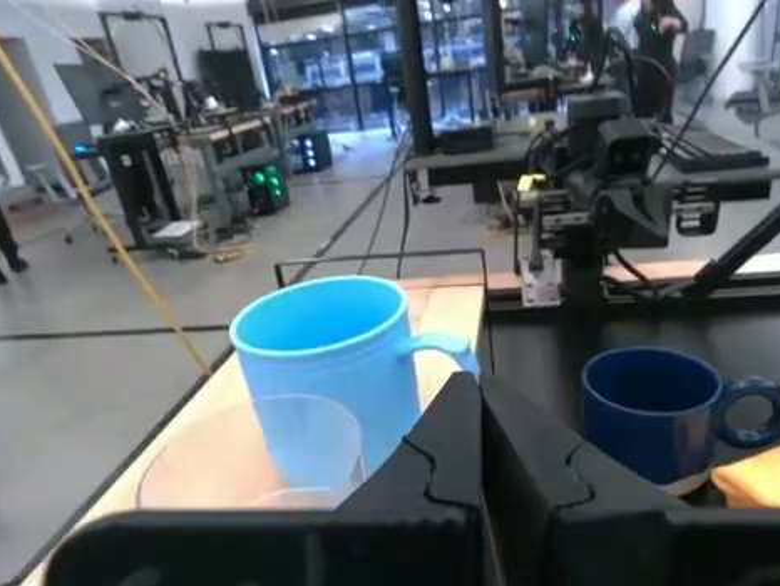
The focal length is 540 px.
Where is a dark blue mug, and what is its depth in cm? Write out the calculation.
Pixel: (660, 399)
Endpoints: (583, 393), (755, 448)
Span in the image = sqrt((755 - 583)**2 + (448 - 393)**2) = 181 px
Real span ~ 15.2 cm
Distance from the camera = focal length * real span / span in the image = 540 * 15.2 / 181 = 45.3 cm
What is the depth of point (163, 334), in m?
3.048
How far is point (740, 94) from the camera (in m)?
4.526
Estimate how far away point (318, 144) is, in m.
5.877
